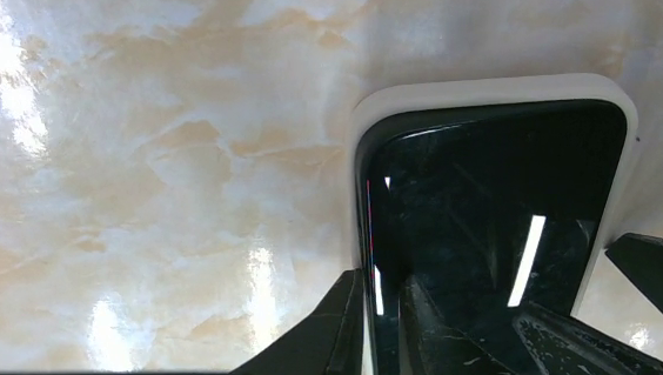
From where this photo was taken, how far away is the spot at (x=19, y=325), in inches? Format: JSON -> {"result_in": 6.2}
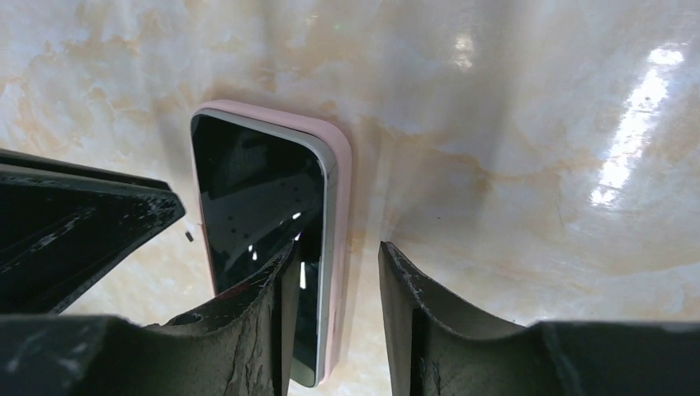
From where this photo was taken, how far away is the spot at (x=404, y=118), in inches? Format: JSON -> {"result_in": 5.0}
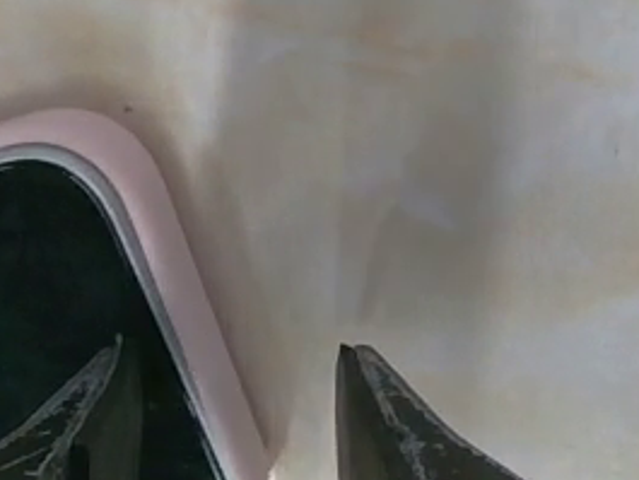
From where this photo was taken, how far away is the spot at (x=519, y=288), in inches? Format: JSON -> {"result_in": 5.9}
